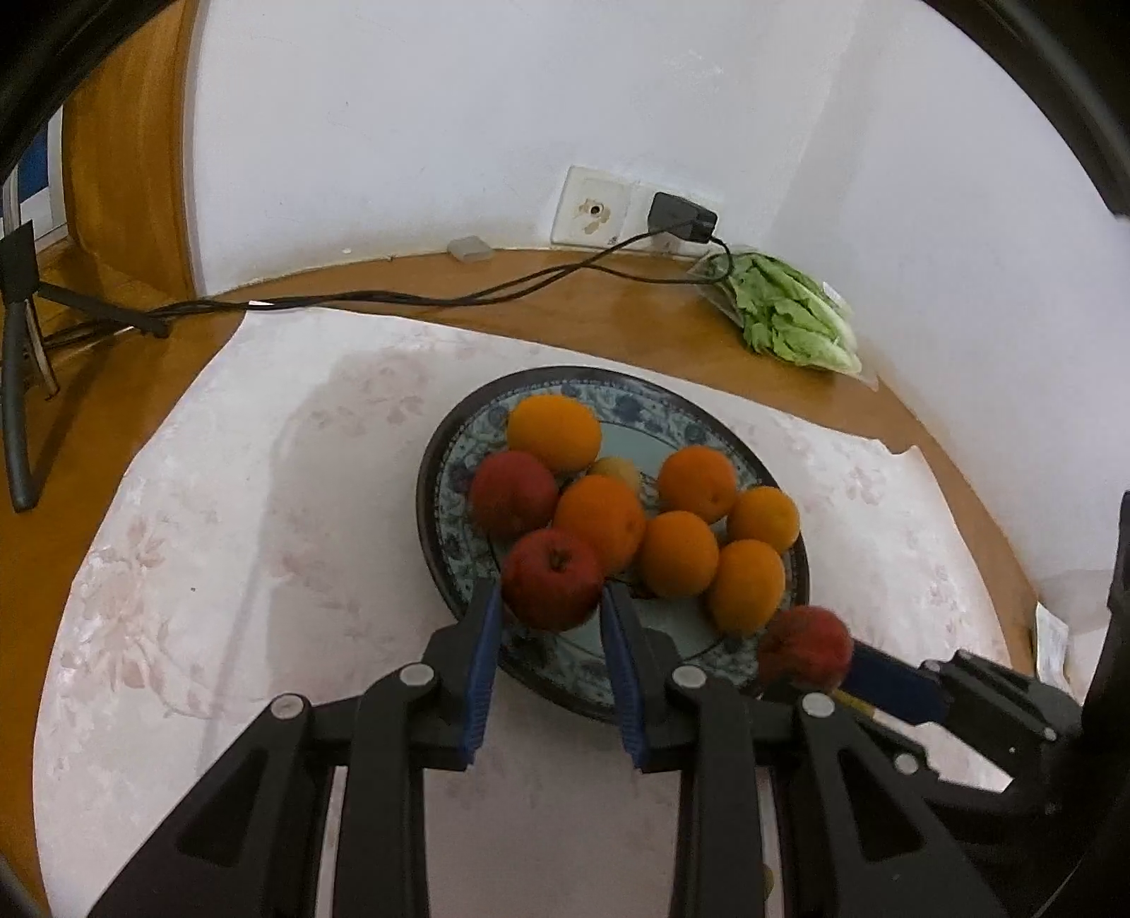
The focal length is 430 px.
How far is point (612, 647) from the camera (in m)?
0.100
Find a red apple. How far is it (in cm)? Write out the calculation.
Pixel: (551, 572)
Edge pixels: (541, 628), (562, 530)
Size in pixels = sqrt((562 - 541)**2 + (628 - 530)**2) = 100 px
Real size ~ 2.9 cm
Distance = focal length * real size / size in pixels = 430 * 2.9 / 100 = 12.5 cm
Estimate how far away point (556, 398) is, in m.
0.174
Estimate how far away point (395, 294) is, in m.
0.263
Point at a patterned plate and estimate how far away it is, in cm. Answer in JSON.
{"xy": [649, 422], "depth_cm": 22.7}
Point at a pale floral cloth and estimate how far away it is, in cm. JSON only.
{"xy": [253, 565], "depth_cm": 13.0}
